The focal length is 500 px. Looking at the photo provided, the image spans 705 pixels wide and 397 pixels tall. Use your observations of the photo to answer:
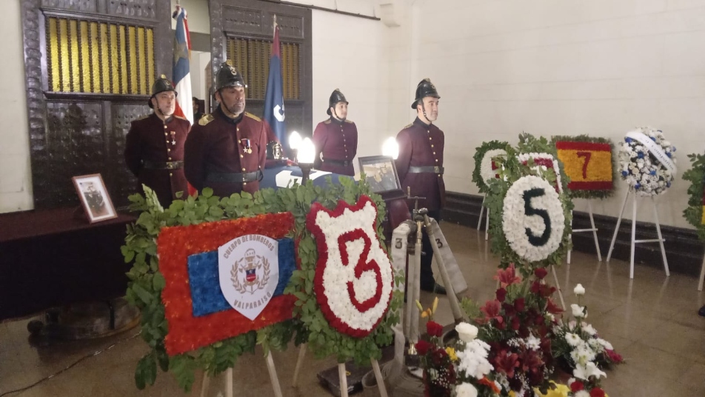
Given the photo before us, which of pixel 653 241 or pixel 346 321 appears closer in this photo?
pixel 346 321

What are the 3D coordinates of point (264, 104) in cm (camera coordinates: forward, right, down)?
(527, -93, -99)

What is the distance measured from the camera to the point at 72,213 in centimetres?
314

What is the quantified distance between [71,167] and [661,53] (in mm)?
5454

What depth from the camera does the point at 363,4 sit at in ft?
22.5

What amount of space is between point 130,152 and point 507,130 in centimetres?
416

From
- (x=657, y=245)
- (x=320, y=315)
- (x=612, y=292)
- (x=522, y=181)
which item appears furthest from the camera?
(x=657, y=245)

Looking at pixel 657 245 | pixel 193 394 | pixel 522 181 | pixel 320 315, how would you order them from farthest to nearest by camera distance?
pixel 657 245
pixel 522 181
pixel 193 394
pixel 320 315

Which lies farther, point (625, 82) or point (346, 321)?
point (625, 82)

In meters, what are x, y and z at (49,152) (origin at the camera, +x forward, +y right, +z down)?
(4.36, -2.64, -0.40)

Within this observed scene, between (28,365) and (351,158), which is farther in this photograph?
(351,158)

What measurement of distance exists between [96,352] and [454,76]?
5237 millimetres

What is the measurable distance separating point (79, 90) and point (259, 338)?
12.0ft

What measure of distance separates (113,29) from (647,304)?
5071mm

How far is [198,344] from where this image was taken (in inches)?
66.9

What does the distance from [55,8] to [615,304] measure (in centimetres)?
511

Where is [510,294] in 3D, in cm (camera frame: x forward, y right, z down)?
(241, 76, 46)

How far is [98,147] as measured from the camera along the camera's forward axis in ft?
15.1

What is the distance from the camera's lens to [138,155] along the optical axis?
3.88 m

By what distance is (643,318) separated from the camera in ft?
11.2

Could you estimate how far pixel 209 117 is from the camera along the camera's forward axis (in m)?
3.08

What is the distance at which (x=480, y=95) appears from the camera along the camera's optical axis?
6.23 meters

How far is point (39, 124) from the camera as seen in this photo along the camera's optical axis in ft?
14.1
